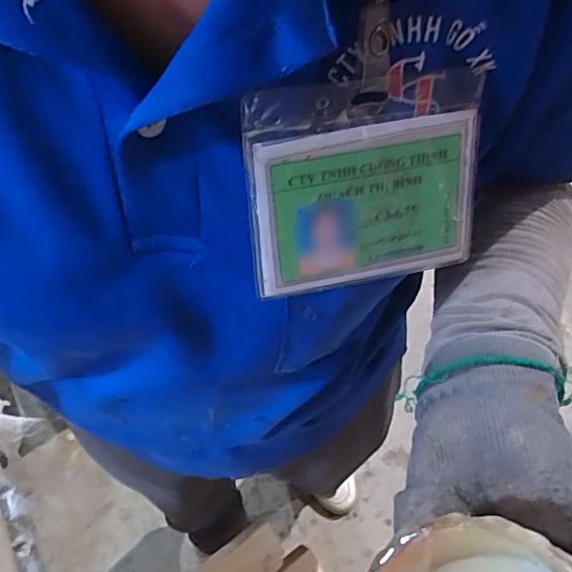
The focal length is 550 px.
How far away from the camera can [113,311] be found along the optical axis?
0.240m

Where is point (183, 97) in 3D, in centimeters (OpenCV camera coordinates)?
(-3.6, -6.5, 19.1)

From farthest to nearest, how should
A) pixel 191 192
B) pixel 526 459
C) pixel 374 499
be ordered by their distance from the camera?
pixel 374 499 → pixel 191 192 → pixel 526 459

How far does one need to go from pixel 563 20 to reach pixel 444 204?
0.082 m

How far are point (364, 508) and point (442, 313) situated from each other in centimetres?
101.1

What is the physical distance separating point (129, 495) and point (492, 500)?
3.858 ft

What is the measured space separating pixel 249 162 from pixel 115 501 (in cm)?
120.9

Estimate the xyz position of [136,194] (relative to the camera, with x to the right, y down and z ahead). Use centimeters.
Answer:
(-5.7, -3.5, 21.1)

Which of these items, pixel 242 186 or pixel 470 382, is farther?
pixel 470 382

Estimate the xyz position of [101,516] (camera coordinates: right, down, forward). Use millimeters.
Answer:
(-409, 510, 1219)

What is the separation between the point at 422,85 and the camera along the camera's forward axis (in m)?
0.215

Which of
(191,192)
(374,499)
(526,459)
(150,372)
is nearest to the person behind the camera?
(526,459)

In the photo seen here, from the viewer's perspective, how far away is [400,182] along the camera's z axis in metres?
0.229

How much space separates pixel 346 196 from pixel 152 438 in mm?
223

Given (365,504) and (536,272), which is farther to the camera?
(365,504)

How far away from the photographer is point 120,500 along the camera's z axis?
4.033 feet

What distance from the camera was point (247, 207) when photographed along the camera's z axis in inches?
8.52

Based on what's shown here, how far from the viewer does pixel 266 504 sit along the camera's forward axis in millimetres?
1202

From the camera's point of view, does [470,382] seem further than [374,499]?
No

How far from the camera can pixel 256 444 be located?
14.17 inches

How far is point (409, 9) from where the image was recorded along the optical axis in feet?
0.654

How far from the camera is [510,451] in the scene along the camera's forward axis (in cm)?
20.2

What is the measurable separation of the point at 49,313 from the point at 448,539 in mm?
178
